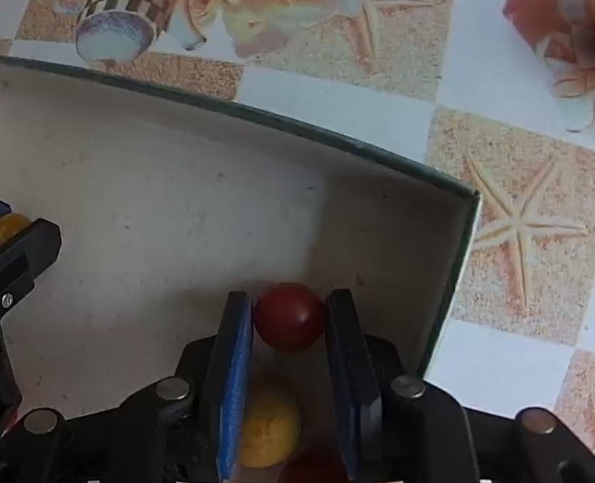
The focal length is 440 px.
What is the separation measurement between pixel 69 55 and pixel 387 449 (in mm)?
187

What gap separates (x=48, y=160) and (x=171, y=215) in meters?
0.07

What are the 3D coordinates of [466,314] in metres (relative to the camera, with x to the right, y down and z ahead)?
(0.052, 0.023, 0.127)

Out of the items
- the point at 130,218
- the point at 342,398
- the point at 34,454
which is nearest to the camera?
the point at 34,454

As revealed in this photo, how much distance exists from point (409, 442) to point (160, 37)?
157 millimetres

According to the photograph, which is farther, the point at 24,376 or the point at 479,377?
the point at 24,376

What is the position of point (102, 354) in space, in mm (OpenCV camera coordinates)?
(-71, 43, 146)

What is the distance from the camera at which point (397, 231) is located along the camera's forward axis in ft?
0.42

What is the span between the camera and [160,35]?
150 millimetres

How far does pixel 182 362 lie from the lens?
0.09 metres

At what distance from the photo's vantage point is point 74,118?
0.15m

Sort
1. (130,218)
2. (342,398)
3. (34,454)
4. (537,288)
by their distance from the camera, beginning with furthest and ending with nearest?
(130,218), (537,288), (342,398), (34,454)

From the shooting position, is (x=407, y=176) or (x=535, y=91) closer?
(x=407, y=176)

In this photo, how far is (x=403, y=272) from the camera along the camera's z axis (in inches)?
5.06

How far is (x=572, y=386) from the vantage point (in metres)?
0.12

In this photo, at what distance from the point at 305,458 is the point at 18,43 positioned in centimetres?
21.9

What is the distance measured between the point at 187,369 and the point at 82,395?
8.8 cm

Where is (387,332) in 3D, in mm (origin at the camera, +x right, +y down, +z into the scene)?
(27, 28, 129)

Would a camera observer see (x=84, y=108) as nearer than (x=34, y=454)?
No

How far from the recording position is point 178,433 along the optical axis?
0.238 feet

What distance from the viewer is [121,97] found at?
0.419 feet

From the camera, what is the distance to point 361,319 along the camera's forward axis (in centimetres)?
13.1

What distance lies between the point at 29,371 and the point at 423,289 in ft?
0.52
